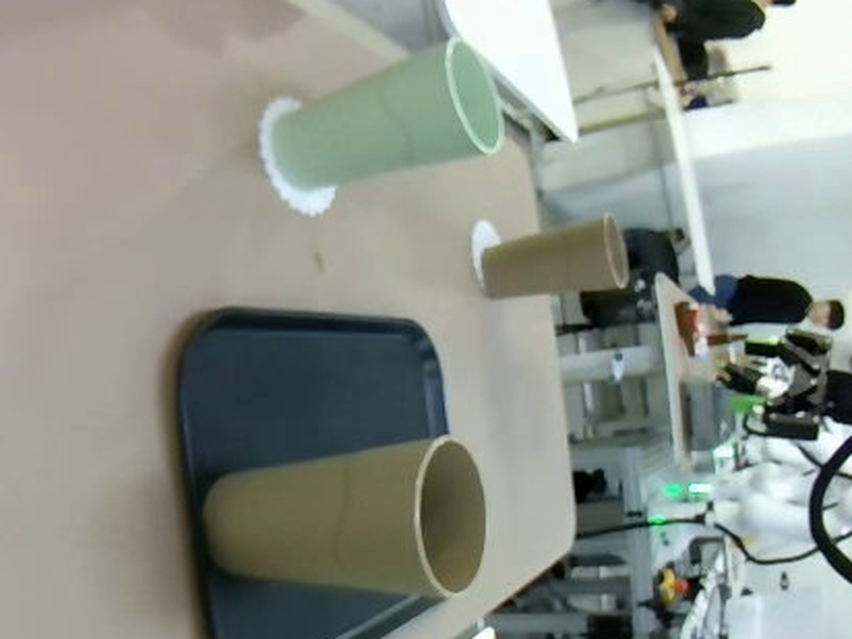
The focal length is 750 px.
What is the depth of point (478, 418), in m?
0.82
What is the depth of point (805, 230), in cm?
407.4
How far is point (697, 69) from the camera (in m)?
3.56
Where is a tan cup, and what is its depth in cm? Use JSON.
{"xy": [387, 520], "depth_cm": 36.5}
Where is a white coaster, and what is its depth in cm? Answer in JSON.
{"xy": [313, 201], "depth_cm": 58.5}
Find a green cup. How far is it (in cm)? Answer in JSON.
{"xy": [429, 112], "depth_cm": 46.9}
